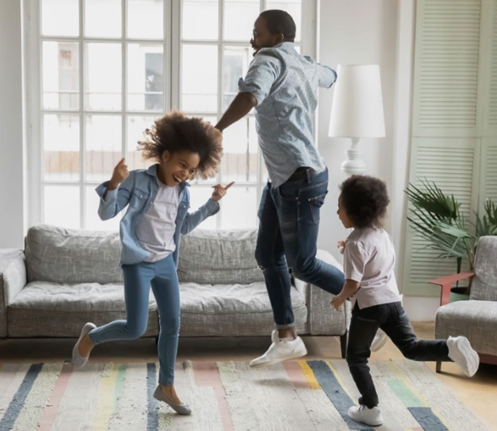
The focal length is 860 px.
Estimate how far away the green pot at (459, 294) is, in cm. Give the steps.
Edge pixels: (450, 294), (469, 294)
True size: about 10.9 cm
Size in the image = 469 - 450 = 19 px
Distance from the camera = focal length * true size / size in the image = 860 * 10.9 / 19 = 493.4 cm
